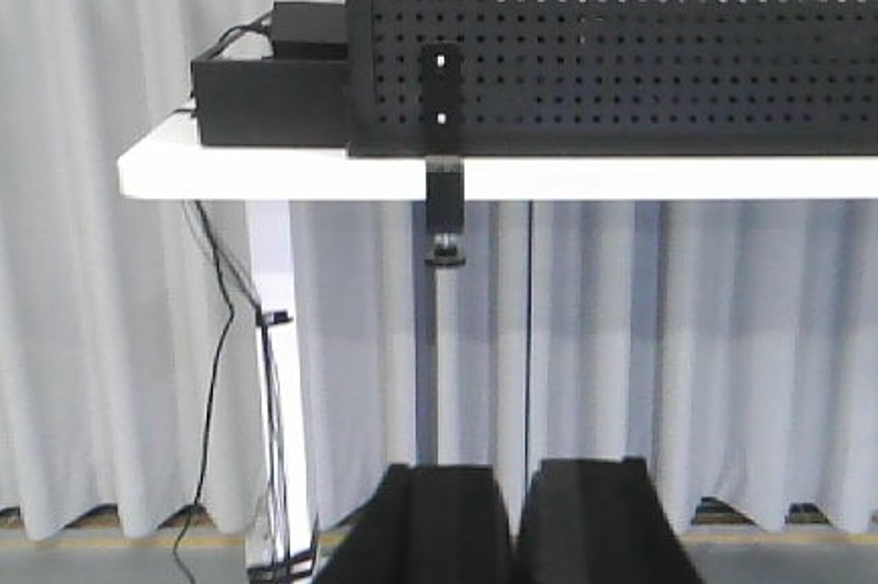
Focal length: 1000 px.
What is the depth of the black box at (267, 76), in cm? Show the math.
True span ~ 12.4 cm
Endpoints: (193, 76), (347, 76)
Span in the image = 347 - 193 = 154 px
Depth = focal length * true span / span in the image = 1000 * 12.4 / 154 = 80.5 cm
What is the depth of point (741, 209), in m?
1.575
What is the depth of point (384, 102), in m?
0.805
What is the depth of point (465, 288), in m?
1.573
